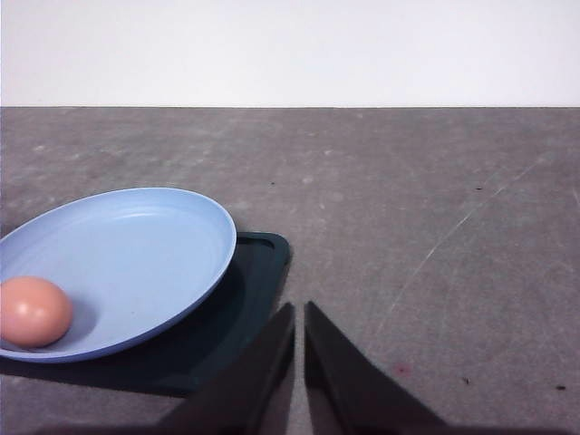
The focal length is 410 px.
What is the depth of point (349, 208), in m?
0.418
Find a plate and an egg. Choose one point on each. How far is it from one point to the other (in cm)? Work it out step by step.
Plate: at (146, 249), depth ≈ 35.6 cm
Egg: at (33, 311), depth ≈ 25.6 cm
Difference in the image plane ≈ 4.4 cm
Depth difference = 35.6 − 25.6 = 10.0 cm
Distance = √(difference in the image plane² + depth difference²) = √(4.4² + 10.0²) = 10.9 cm
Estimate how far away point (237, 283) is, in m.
0.321
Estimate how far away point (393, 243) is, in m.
0.364
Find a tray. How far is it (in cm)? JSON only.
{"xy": [246, 309], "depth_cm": 29.7}
